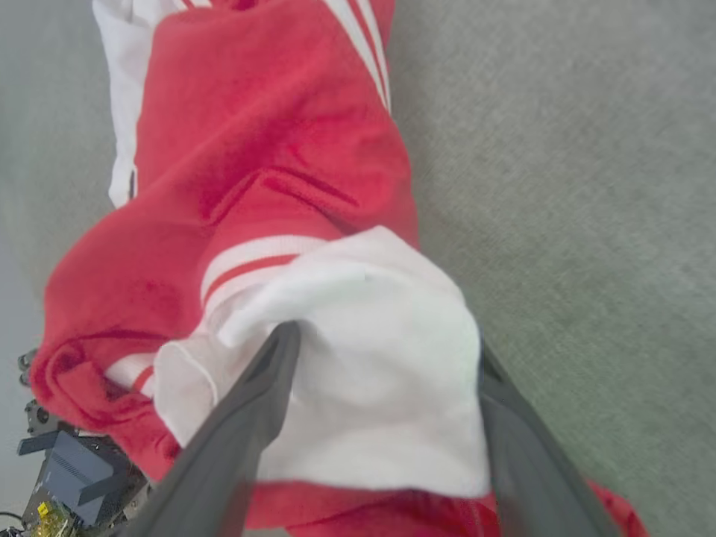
How far from the camera would you say the surface at (x=537, y=308) is? Round it. Use a full sentence.
The camera depth at the surface at (x=537, y=308) is 14 centimeters.
What's the distance to the surface at (x=517, y=183) from the camera position? Round it. Use a full sentence.
In camera coordinates, the surface at (x=517, y=183) has a depth of 15 centimeters.
From this vantage point, how far off is the surface at (x=689, y=120)? Round it. Use a full sentence.
The camera depth at the surface at (x=689, y=120) is 13 centimeters.
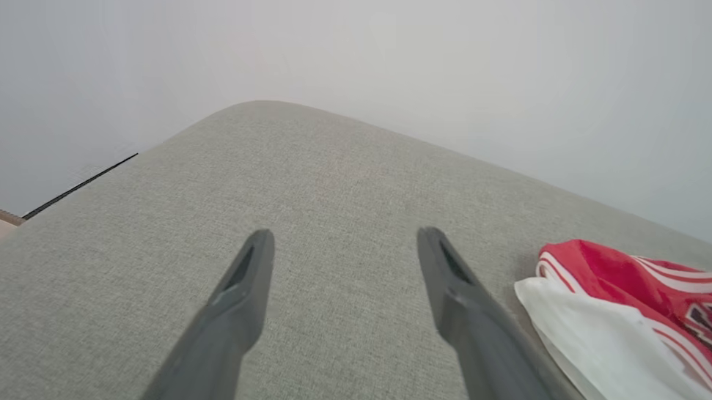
How far from the camera would you say the surface at (x=614, y=108) is? Round it. Use a full sentence.
The camera depth at the surface at (x=614, y=108) is 54 centimeters.
What's the distance to the garment at (x=685, y=311) from the camera position? Round it. Use a full sentence.
In camera coordinates, the garment at (x=685, y=311) has a depth of 24 centimeters.
From this vantage point, how far off is the surface at (x=498, y=264)? Round it. Use a full sentence.
The camera depth at the surface at (x=498, y=264) is 29 centimeters.
